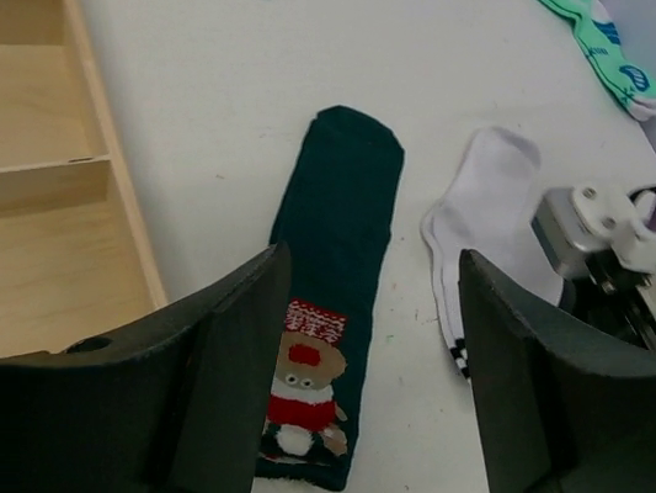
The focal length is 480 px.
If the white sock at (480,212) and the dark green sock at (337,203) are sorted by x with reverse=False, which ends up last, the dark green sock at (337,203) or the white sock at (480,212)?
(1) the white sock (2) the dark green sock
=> 1
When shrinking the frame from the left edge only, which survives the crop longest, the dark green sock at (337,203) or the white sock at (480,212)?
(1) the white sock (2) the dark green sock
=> 1
